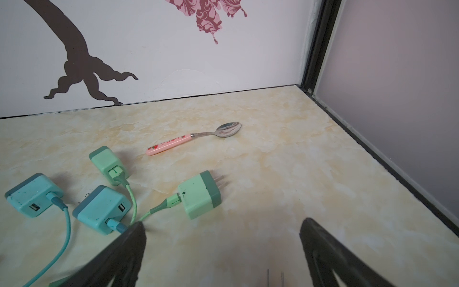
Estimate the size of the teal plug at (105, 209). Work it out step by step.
Real size ≈ 5.0 cm
Opposite edges: (85, 198), (121, 219)
Apparent size = √((121 − 85)² + (219 − 198)²) = 42 px
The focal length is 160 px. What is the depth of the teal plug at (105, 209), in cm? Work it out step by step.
Depth = focal length × real size / apparent size = 160 × 5.0 / 42 = 19.0 cm
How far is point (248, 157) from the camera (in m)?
0.272
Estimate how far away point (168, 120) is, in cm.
36.5
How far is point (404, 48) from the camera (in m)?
0.273
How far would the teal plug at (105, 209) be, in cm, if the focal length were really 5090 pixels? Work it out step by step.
Depth = focal length × real size / apparent size = 5090 × 5.0 / 42 = 606.0 cm
